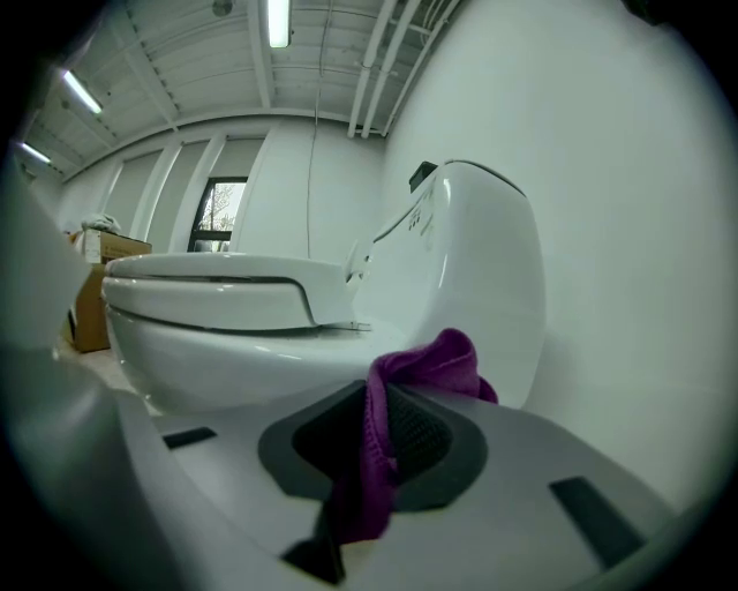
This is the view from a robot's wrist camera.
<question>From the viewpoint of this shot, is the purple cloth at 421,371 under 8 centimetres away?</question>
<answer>no</answer>
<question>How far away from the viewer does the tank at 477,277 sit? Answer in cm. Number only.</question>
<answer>14.3</answer>
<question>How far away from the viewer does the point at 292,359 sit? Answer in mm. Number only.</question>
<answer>107</answer>
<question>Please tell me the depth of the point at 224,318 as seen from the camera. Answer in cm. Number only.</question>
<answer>11.0</answer>
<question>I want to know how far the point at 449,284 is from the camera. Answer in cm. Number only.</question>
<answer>13.6</answer>
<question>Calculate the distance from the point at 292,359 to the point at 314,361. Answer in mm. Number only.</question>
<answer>15</answer>
